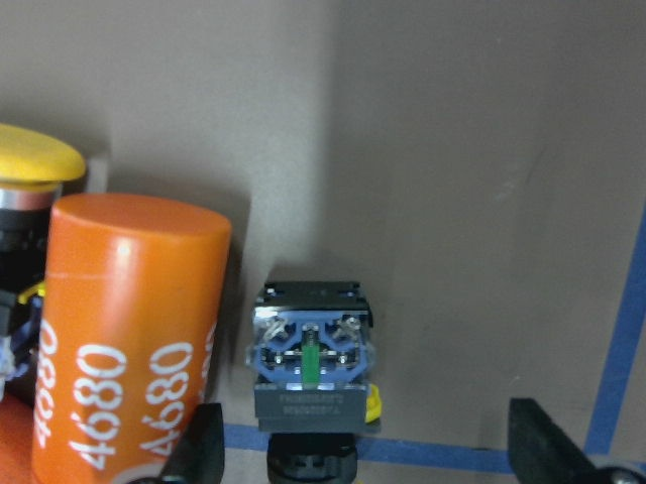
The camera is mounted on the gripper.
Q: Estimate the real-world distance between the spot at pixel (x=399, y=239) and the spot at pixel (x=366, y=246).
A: 11 millimeters.
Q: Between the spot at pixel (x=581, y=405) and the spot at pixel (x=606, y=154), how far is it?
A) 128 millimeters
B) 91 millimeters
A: B
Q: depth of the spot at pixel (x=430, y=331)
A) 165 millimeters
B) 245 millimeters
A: A
